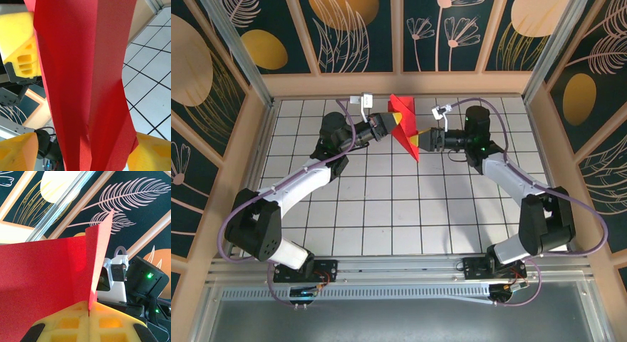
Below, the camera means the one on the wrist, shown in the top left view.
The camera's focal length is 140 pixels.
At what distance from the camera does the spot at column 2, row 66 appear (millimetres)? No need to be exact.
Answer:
151 millimetres
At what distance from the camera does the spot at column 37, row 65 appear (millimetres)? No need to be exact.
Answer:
111 millimetres
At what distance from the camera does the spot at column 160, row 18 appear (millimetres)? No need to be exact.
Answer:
612 millimetres
